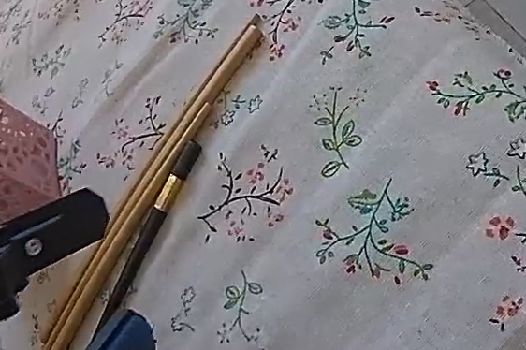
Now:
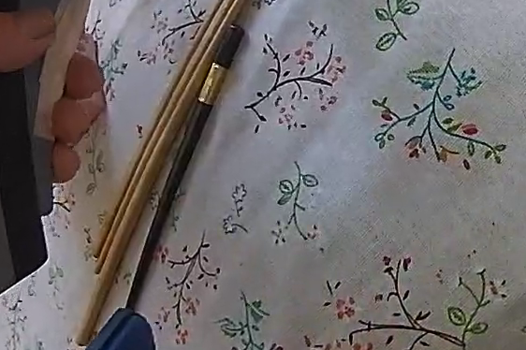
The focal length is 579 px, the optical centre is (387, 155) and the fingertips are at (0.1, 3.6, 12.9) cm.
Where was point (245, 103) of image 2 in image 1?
[198, 214]
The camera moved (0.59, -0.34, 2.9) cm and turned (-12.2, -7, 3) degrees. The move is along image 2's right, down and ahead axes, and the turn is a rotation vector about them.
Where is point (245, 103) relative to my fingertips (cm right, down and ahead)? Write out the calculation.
Match in image 1: (198, 214)
Lens distortion: too large to triangulate
Estimated depth ≈ 27.1 cm
Right of the camera ≈ -6.8 cm
Down from the camera ≈ -2.5 cm
Offset = (right, down, depth) - fingertips = (-6.8, -2.5, 27.1) - (0.1, 3.6, 12.9) = (-6.9, -6.1, 14.2) cm
Is that point where the fingertips would close? no
